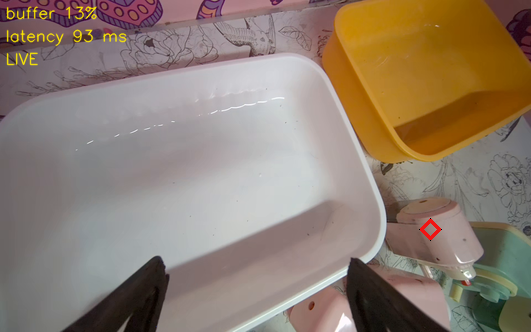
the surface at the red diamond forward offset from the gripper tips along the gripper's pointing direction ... 9.1 cm.
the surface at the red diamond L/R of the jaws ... Right.
